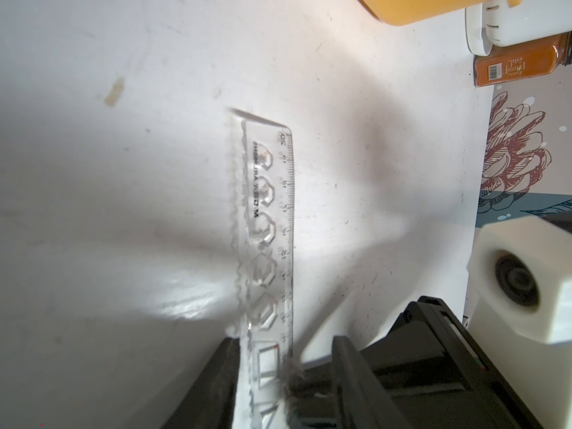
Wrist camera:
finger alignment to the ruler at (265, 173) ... Left by 0.3 in / up by 2.2 in
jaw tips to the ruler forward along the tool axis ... 1.3 in
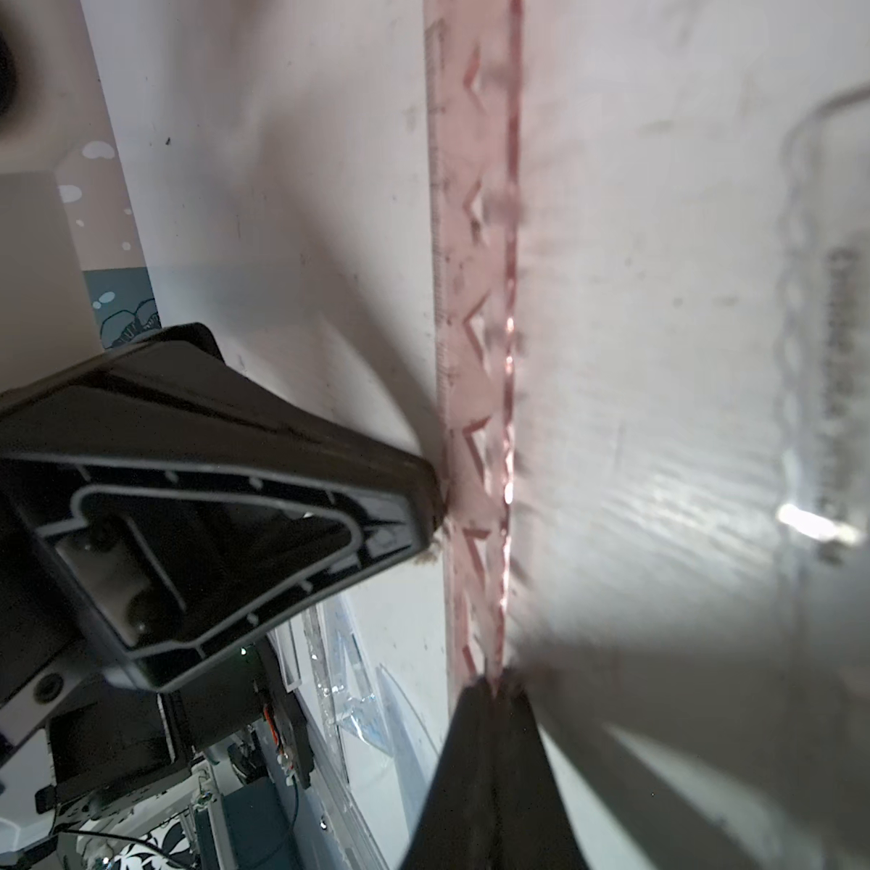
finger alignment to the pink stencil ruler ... Left by 0.0 in / up by 1.7 in
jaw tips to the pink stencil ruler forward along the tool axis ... 0.6 in
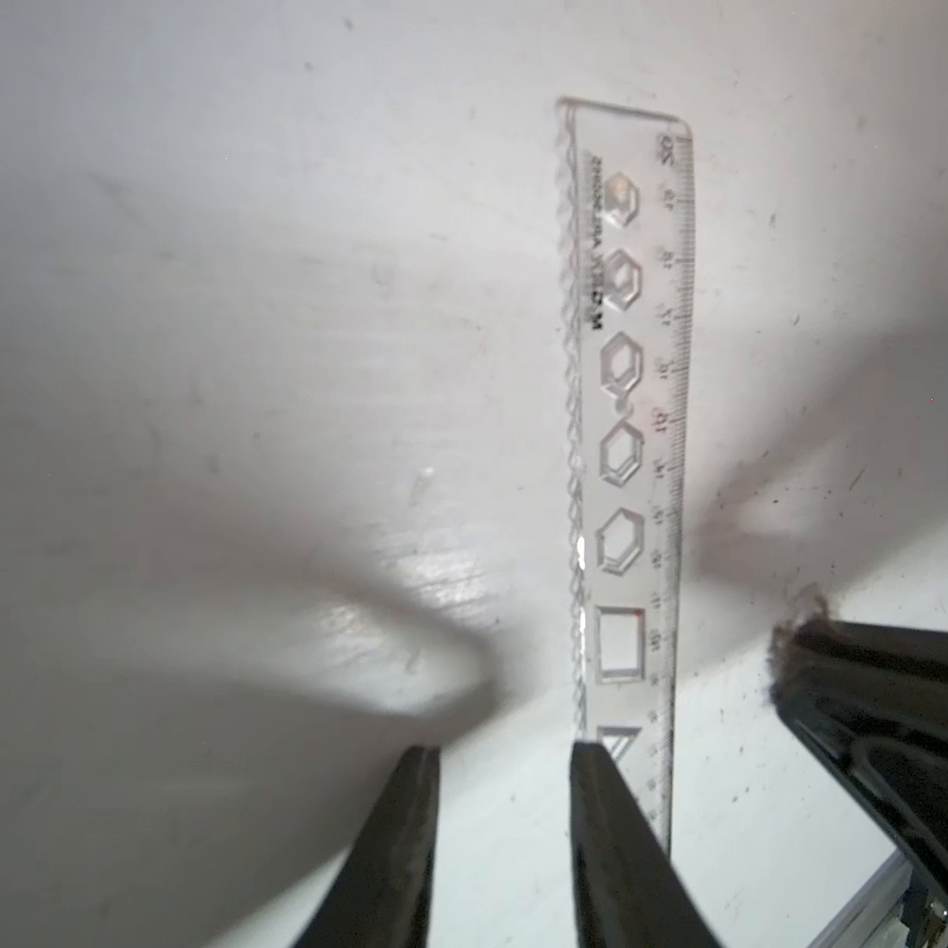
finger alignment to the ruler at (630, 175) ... Right by 0.8 in / up by 3.5 in
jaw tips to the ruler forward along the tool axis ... 1.4 in
